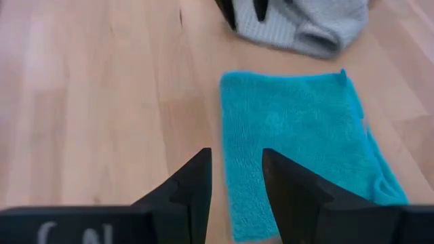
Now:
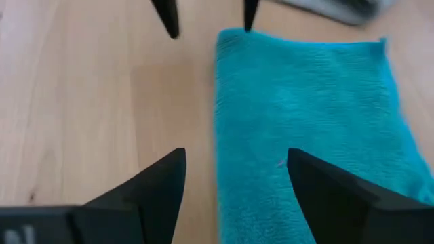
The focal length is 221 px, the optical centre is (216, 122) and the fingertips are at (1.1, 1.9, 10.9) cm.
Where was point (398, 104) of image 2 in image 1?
[360, 117]
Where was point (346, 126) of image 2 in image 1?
[320, 137]
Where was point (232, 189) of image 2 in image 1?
[238, 186]
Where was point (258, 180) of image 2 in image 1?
[255, 179]
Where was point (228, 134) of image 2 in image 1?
[233, 148]
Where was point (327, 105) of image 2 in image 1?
[305, 122]
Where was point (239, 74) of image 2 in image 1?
[238, 104]
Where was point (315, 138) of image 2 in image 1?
[297, 147]
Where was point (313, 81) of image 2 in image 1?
[293, 105]
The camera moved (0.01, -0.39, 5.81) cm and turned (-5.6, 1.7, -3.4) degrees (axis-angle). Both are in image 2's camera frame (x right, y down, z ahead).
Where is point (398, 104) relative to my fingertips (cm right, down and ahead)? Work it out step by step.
Same point in image 1: (360, 117)
Lens distortion: small
With the camera's turn undone = (360, 117) rotated by (5.6, -1.7, 3.4) degrees = (352, 104)
Disparity in x = 352 - 398 = -46 px
Pixels from centre = 352 - 216 = 136 px
Depth = (focal length · move right - pixels from centre · move ahead) / disparity = (221 · 0.01 - 136 · 5.81) / (-46) = (2.21 - 790.16) / (-46) = -787.95 / (-46) = 17.1 cm
Right of the camera = (x - centre x) · depth / focal length = (398 - 216) · 17.1 / 221 = 14.1 cm
Down from the camera = (y - centre y) · depth / focal length = (104 - 122) · 17.1 / 221 = -1.4 cm
From the fingertips = (right, down, depth) - fingertips = (14.1, -1.4, 17.1) - (1.1, 1.9, 10.9) = (13.0, -3.3, 6.2) cm
Is that point where the fingertips would close? no
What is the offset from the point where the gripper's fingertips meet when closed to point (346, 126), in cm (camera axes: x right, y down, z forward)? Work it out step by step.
Same point in image 1: (320, 137)
Lens distortion: small
With the camera's turn undone = (320, 137) rotated by (5.6, -1.7, 3.4) degrees = (311, 121)
Disparity in x = 311 - 346 = -35 px
Pixels from centre = 311 - 216 = 95 px
Depth = (focal length · move right - pixels from centre · move ahead) / disparity = (221 · 0.01 - 95 · 5.81) / (-35) = (2.21 - 551.95) / (-35) = -549.74 / (-35) = 15.7 cm
Right of the camera = (x - centre x) · depth / focal length = (346 - 216) · 15.7 / 221 = 9.2 cm
Down from the camera = (y - centre y) · depth / focal length = (126 - 122) · 15.7 / 221 = 0.3 cm
From the fingertips = (right, down, depth) - fingertips = (9.2, 0.3, 15.7) - (1.1, 1.9, 10.9) = (8.1, -1.6, 4.8) cm
Is that point where the fingertips would close? no
